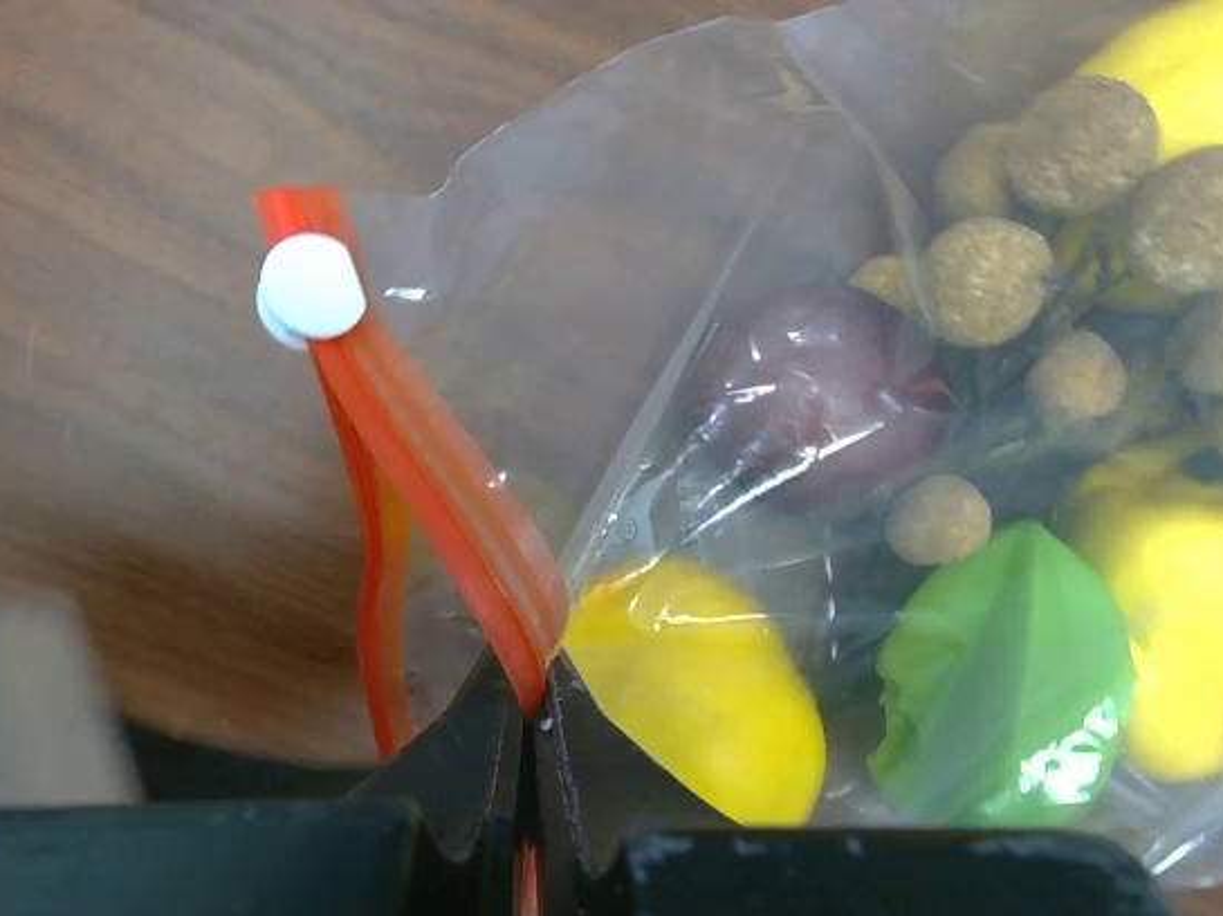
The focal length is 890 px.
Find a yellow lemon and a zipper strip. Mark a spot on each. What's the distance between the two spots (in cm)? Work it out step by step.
Yellow lemon: at (676, 652), depth ≈ 22.7 cm
Zipper strip: at (497, 555), depth ≈ 11.6 cm
Offset across the image ≈ 4.8 cm
Depth offset = 22.7 − 11.6 = 11.1 cm
Distance = √(offset across the image² + depth offset²) = √(4.8² + 11.1²) = 12.1 cm
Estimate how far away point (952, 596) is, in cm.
22.4
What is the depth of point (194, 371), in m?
0.253
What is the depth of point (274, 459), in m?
0.259
